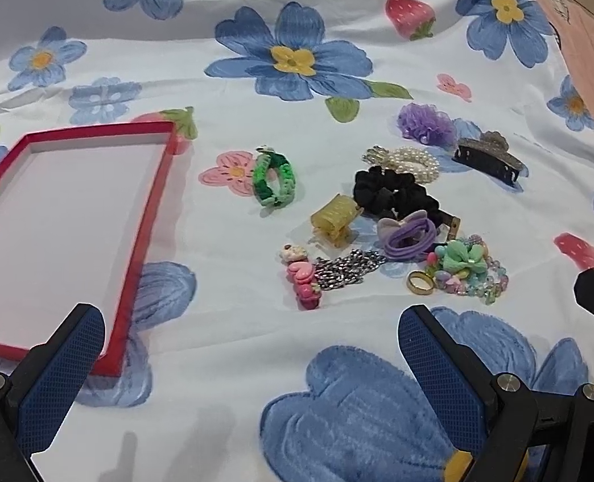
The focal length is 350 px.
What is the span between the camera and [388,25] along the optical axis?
582 mm

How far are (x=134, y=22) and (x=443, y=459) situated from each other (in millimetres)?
662

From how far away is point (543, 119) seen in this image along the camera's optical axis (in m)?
0.540

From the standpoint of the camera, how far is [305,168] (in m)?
0.359

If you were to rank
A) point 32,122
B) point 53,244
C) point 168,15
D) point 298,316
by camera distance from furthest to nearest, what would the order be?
point 168,15, point 32,122, point 53,244, point 298,316

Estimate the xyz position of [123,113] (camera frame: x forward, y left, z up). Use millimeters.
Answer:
(412, 234, 171)

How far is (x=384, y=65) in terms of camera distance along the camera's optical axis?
577mm

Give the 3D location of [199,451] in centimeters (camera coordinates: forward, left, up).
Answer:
(15.5, 4.6, -11.1)

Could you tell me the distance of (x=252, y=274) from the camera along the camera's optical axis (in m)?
0.262

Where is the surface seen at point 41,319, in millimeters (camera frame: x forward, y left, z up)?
(205, 186, -64)

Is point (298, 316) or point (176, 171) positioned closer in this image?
point (298, 316)

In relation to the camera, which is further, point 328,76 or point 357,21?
point 357,21

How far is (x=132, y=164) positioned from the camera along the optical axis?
1.142 ft

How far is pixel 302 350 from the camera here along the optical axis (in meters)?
0.207

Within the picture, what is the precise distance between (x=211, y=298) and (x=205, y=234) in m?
0.069

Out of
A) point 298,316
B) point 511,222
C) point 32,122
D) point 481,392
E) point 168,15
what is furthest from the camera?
point 168,15

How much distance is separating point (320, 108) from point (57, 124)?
37.3 centimetres

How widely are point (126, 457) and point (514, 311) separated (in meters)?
0.290

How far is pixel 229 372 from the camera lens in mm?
197

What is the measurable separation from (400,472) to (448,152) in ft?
1.278

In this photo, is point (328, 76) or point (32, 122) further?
point (328, 76)

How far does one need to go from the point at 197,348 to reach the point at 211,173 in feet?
0.643

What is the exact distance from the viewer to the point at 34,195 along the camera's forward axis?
0.969 feet
